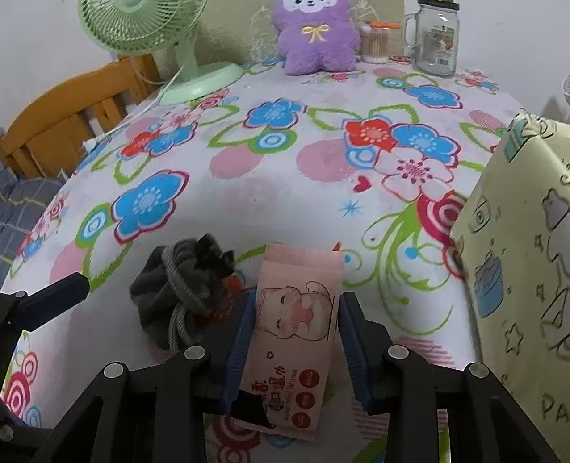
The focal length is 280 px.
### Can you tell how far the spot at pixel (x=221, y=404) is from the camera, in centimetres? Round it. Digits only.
6

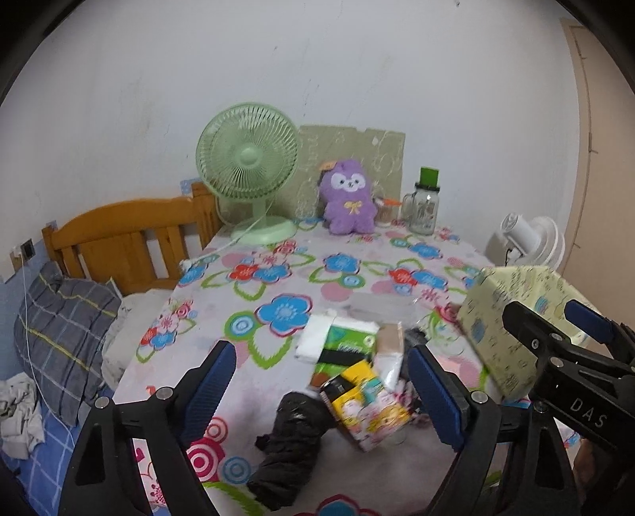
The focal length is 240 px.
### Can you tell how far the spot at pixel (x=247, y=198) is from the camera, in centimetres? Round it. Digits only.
49

